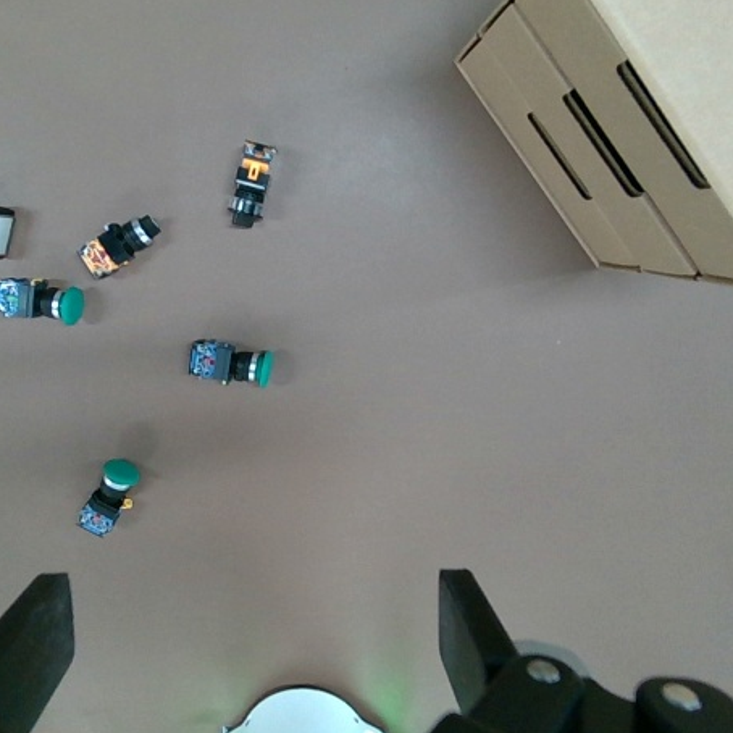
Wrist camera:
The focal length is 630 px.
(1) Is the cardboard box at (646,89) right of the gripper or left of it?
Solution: right
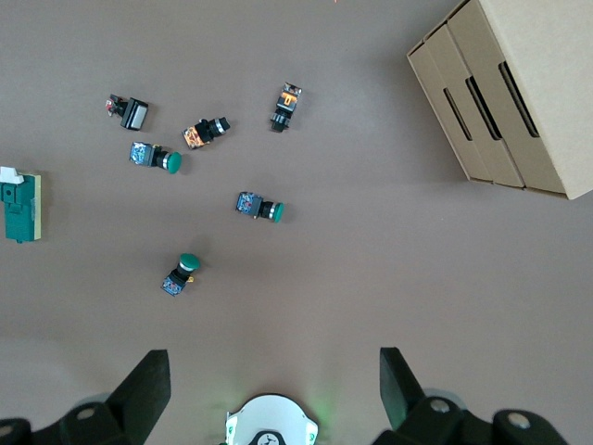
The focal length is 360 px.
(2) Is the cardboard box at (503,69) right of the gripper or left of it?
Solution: right
